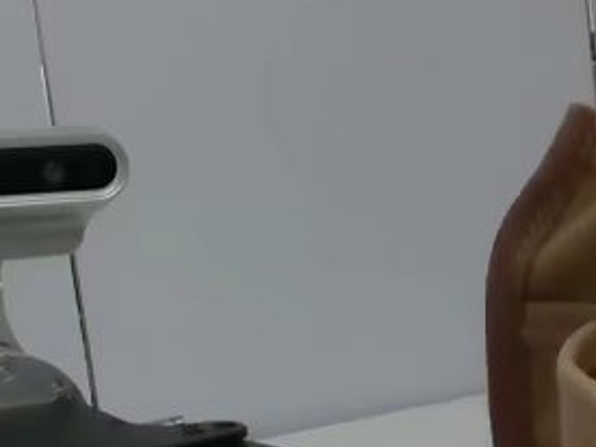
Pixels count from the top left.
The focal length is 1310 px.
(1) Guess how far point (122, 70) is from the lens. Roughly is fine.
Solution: ~90 centimetres
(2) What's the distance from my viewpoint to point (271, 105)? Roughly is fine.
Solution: ~93 centimetres
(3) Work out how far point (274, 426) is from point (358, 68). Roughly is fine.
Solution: ~27 centimetres
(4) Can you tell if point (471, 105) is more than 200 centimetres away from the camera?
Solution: no
